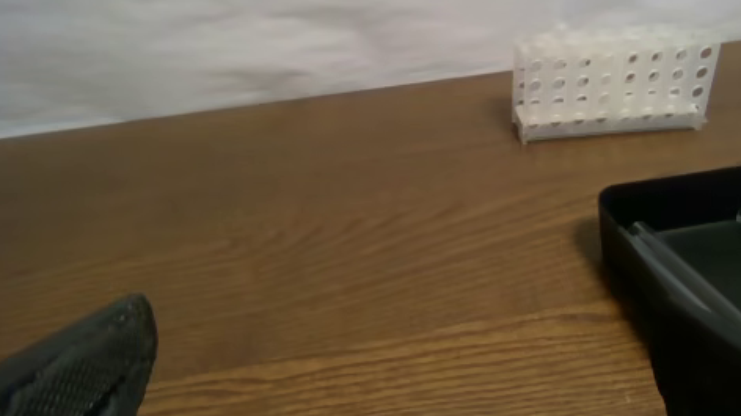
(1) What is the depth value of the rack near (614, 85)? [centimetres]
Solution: 47.5 cm.
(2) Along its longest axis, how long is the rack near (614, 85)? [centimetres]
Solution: 19.0 cm.
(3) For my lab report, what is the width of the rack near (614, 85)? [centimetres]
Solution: 9.8 cm.
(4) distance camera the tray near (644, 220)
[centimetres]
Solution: 36.0 cm.
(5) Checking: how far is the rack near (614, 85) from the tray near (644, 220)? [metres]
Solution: 0.161 m.
